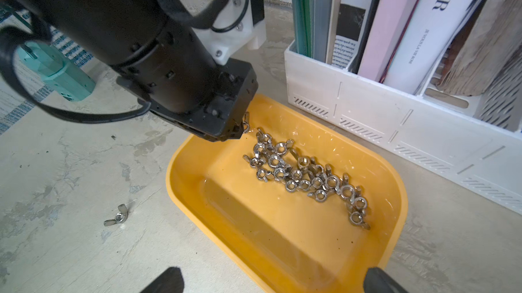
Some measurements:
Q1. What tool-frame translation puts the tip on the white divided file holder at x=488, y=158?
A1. The white divided file holder is 21.6 cm to the right, 0.9 cm up and 11.9 cm forward.

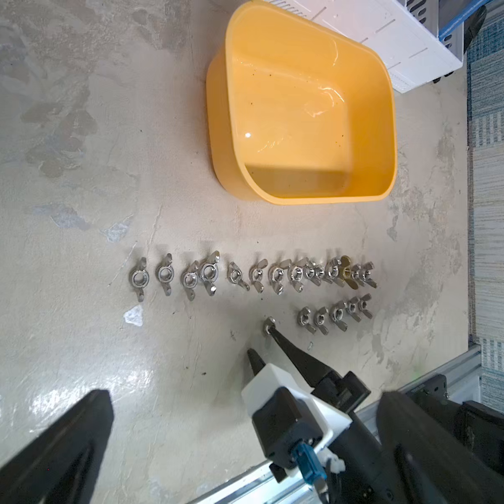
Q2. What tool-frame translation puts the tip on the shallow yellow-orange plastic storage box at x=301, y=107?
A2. The shallow yellow-orange plastic storage box is 6.6 cm to the right, 7.2 cm up and 32.4 cm forward.

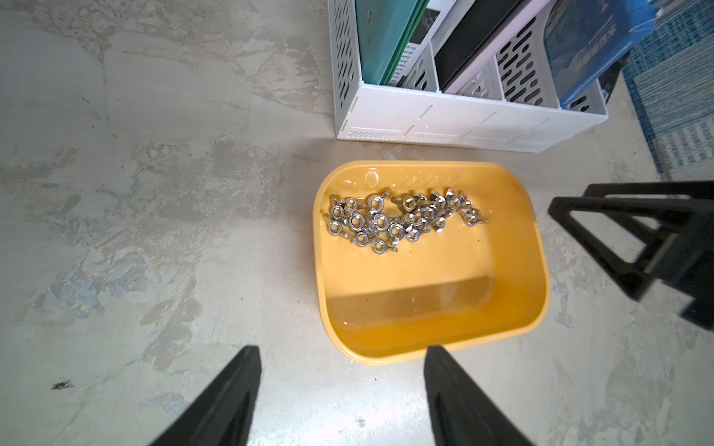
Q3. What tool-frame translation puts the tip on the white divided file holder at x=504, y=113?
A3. The white divided file holder is 17.3 cm to the right, 5.9 cm up and 22.8 cm forward.

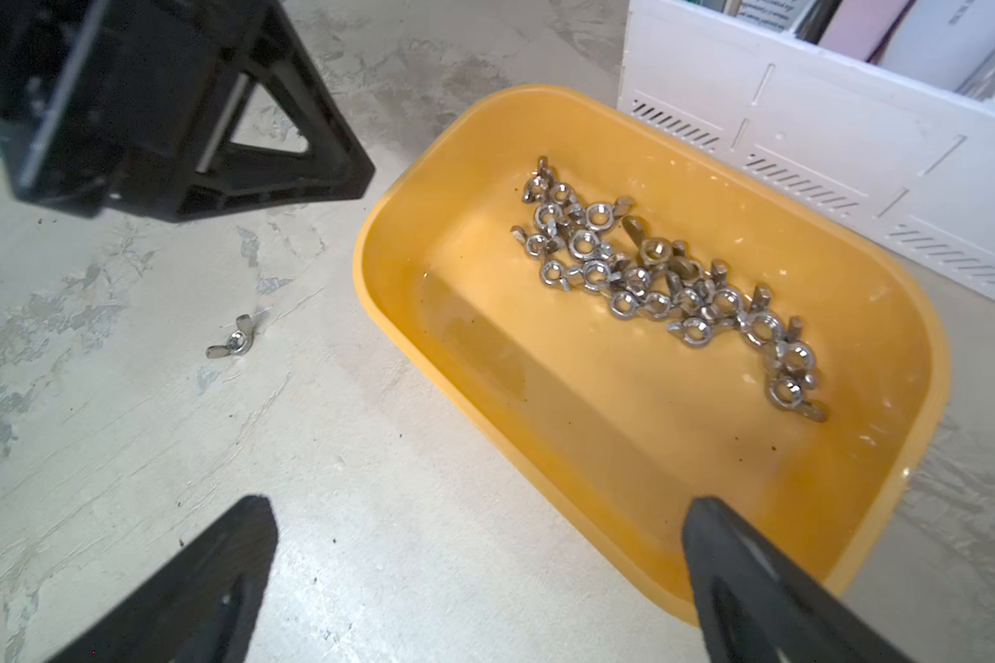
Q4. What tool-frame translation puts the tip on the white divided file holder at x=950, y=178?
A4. The white divided file holder is 21.6 cm to the right, 3.5 cm up and 13.8 cm forward.

